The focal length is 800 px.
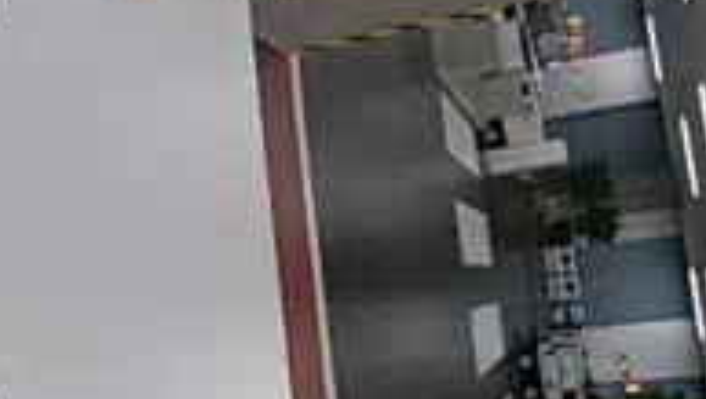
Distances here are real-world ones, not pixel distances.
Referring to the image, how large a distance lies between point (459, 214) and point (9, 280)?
6.544 metres

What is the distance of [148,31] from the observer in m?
0.437

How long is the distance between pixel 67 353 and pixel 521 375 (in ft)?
30.451

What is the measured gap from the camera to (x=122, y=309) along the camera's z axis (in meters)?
0.376

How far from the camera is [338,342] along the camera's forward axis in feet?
10.891

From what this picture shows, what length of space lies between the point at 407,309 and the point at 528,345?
6126 mm

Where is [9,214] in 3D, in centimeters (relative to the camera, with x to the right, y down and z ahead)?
(-13.8, 0.6, 30.9)

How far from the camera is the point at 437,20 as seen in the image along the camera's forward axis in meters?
2.884

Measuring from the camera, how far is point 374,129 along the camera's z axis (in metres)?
4.478

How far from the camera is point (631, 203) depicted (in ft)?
38.810

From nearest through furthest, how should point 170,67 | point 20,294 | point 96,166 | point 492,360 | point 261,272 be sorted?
point 20,294 < point 96,166 < point 170,67 < point 261,272 < point 492,360

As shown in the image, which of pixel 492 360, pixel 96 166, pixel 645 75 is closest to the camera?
pixel 96 166

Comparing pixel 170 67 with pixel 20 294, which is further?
pixel 170 67

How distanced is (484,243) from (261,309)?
774.2 cm

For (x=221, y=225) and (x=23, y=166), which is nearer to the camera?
(x=23, y=166)

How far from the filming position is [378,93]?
4.676m

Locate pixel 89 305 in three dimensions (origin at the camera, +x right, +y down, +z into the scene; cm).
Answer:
(-12.0, 4.8, 35.3)

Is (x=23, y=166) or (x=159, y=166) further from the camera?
(x=159, y=166)

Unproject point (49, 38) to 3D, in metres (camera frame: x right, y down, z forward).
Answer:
(-0.138, -0.073, 0.351)

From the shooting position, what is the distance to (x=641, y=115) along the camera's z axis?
38.745ft

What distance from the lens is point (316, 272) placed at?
3164 mm

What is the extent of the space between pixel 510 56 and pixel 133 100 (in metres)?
8.320

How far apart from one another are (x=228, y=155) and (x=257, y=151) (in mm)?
46
